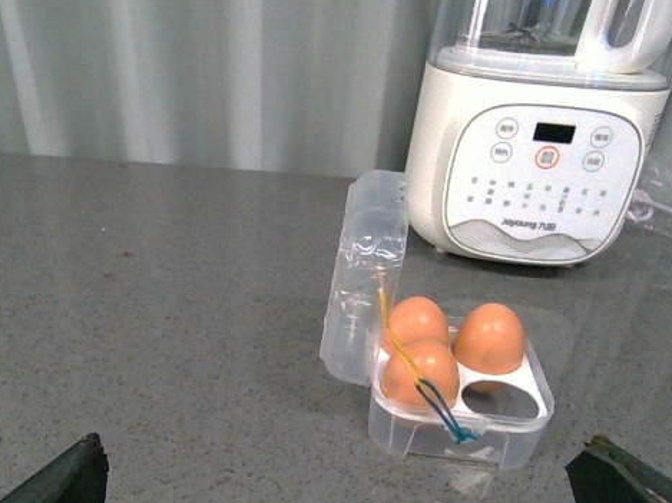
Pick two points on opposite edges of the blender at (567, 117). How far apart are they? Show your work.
Actual size: about 19.6 cm
Edges: (422, 90), (654, 134)
Size in the image = sqrt((654 - 422)^2 + (134 - 90)^2) = 236 px
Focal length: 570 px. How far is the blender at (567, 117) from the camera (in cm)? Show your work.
Depth = focal length * actual size / size in the image = 570 * 19.6 / 236 = 47.3 cm
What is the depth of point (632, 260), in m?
0.587
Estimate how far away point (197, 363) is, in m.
0.397
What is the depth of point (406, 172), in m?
0.574
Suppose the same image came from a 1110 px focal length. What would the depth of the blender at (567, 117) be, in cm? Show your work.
Depth = focal length * actual size / size in the image = 1110 * 19.6 / 236 = 92.2 cm
